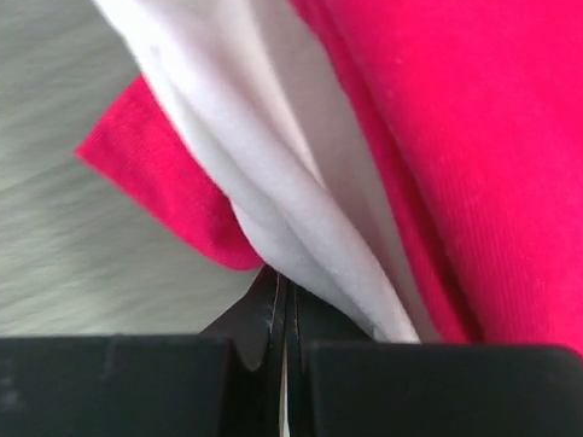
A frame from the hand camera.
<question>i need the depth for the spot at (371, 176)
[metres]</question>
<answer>0.130 metres</answer>
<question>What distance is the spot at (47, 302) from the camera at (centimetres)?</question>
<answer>15.2 centimetres</answer>
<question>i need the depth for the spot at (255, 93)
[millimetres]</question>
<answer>124 millimetres</answer>
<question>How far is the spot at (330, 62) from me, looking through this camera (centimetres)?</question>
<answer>12.8 centimetres</answer>
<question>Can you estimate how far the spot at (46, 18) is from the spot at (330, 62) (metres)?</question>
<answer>0.083 metres</answer>
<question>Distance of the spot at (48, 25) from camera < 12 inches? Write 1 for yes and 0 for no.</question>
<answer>1</answer>
